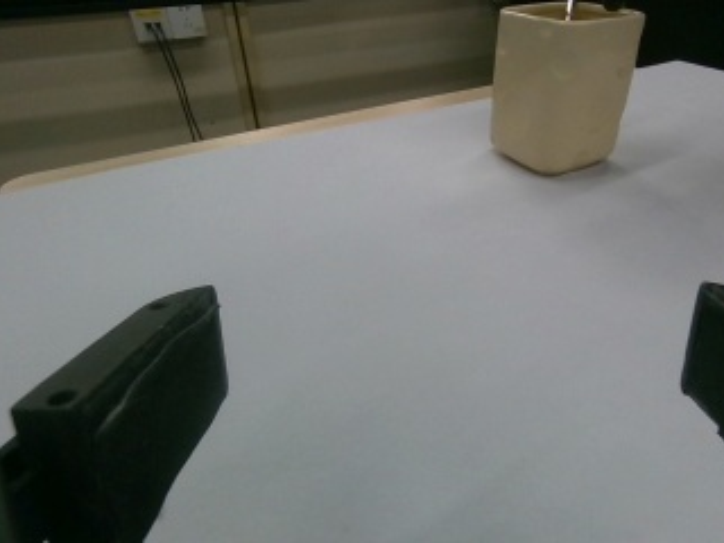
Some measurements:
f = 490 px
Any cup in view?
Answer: yes
